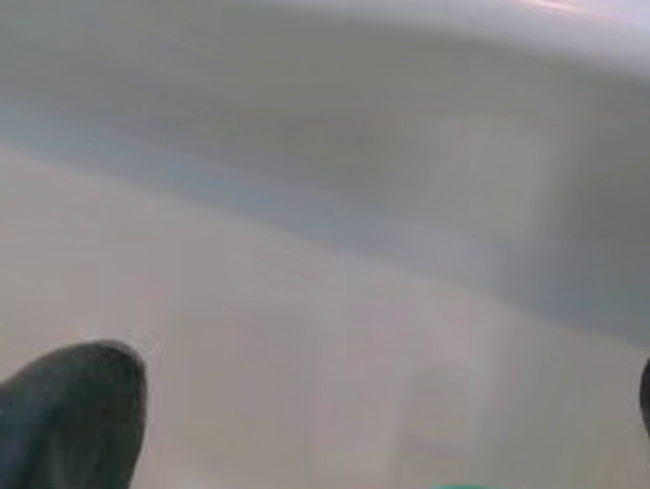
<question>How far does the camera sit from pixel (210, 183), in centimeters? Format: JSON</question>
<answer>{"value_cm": 21.3}</answer>
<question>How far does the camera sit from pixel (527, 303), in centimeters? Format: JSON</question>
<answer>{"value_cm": 17.2}</answer>
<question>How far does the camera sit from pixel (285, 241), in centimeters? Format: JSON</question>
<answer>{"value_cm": 20.6}</answer>
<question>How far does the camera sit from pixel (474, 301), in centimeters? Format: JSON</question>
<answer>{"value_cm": 18.1}</answer>
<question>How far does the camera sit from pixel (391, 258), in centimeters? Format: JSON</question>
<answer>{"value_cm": 19.1}</answer>
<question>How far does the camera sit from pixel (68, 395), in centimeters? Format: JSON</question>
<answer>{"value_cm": 7.8}</answer>
